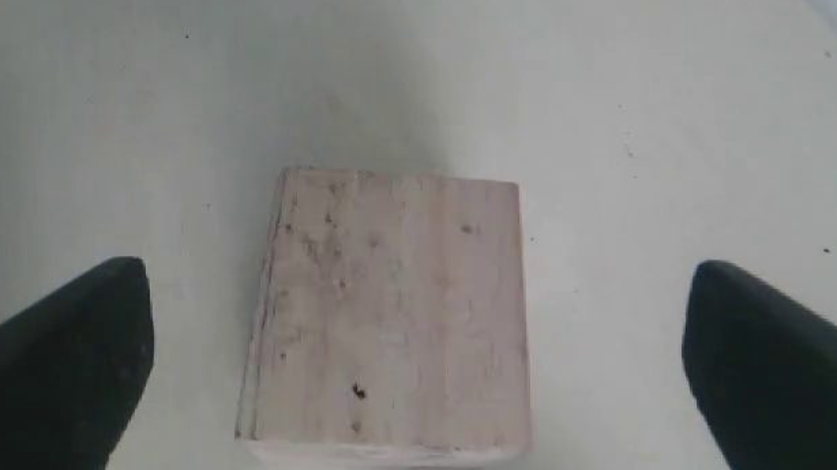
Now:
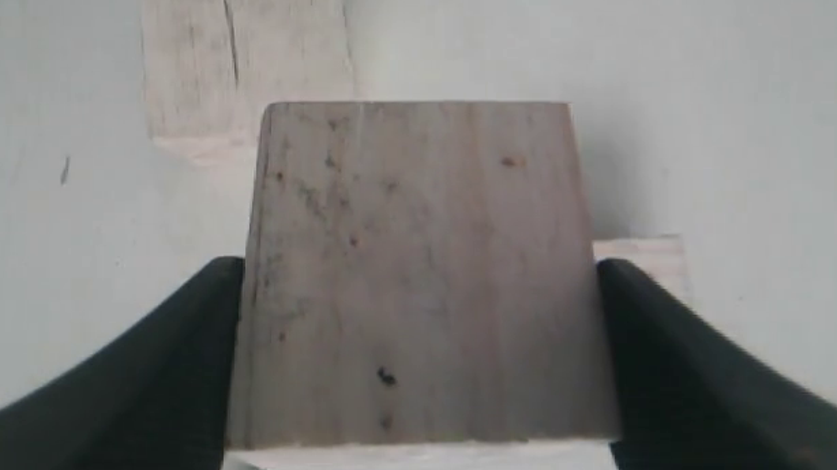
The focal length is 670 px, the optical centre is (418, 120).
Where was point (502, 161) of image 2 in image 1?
moved
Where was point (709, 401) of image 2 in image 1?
on the gripper
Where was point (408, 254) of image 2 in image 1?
moved
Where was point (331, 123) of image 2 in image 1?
moved
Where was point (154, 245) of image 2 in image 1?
out of view
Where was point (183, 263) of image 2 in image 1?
out of view
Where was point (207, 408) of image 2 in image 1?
on the gripper
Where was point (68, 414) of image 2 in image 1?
on the gripper
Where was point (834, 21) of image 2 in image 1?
[771, 191]
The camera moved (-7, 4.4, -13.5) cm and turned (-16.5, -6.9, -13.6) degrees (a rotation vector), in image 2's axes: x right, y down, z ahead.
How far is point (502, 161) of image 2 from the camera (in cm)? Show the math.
Match in image 1: it moved, so can't triangulate
Depth: about 11.6 cm
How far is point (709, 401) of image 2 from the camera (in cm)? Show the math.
Match in image 1: it moves with the camera, so can't triangulate
Depth: about 8.0 cm
